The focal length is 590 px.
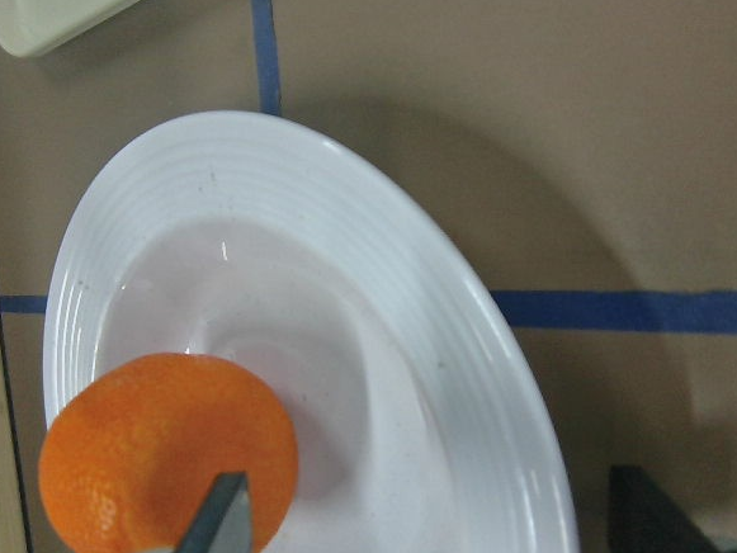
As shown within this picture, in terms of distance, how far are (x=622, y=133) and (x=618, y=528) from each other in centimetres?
9.3

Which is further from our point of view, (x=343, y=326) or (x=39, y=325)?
(x=39, y=325)

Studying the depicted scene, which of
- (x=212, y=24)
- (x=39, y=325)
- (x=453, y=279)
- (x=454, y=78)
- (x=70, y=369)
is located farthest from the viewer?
(x=39, y=325)

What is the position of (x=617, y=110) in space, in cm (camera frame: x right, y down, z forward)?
(5.8, -3.8, 13.5)

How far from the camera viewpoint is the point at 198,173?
179mm

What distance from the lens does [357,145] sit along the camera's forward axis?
181mm

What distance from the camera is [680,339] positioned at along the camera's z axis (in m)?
0.134

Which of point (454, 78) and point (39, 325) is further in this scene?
point (39, 325)

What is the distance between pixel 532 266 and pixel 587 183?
0.083 feet

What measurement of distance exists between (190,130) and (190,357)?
0.072m

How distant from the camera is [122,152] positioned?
0.194 metres

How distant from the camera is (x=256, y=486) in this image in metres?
0.177

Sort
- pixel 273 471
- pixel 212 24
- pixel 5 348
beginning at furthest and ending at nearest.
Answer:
pixel 5 348 > pixel 212 24 > pixel 273 471

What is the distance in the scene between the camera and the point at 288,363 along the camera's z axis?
0.201 metres

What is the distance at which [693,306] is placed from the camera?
5.17 inches

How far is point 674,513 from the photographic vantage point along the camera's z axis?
4.68 inches

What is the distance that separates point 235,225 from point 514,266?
84mm

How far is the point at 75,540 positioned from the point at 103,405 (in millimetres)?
37

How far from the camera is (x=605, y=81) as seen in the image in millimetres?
136

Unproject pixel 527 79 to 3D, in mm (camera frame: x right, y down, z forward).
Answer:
(40, -50, 147)

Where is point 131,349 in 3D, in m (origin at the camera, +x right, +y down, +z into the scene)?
(-0.091, 0.028, 0.228)

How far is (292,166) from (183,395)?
0.075 m
